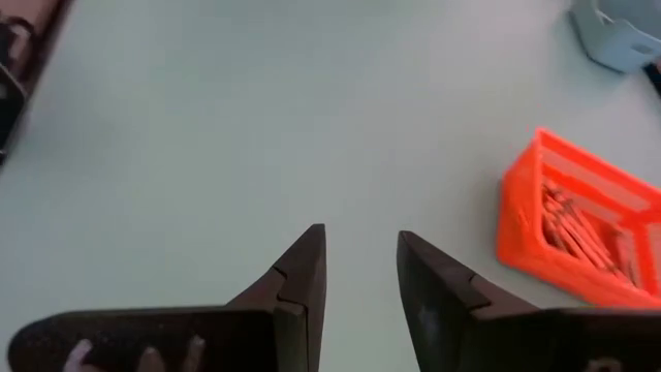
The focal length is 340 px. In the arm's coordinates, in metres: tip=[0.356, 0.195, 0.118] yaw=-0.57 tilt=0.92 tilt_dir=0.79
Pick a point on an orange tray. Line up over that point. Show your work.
Orange tray: at (616, 199)
Where the gripper would land: (296, 312)
Gap right in the image ≈ 0.279 m
Gap up in the image ≈ 0.105 m
Image right, in the arm's axes = (cos(yaw), sin(yaw)) = (cos(-0.57), sin(-0.57)) = (0.842, -0.540)
Image up, in the arm's axes = (-sin(yaw), cos(yaw)) = (0.540, 0.842)
Move = gap right × image right + gap up × image up = 0.279 × (0.842, -0.540) + 0.105 × (0.540, 0.842) = (0.292, -0.062) m
Target = tip + move = (0.356, 0.195) + (0.292, -0.062) = (0.648, 0.133) m
Length of the move = √(0.292² + (-0.062)²) = 0.299 m
Lined up before the move (within 0.02 m)? 0.299 ≥ 0.02, so no
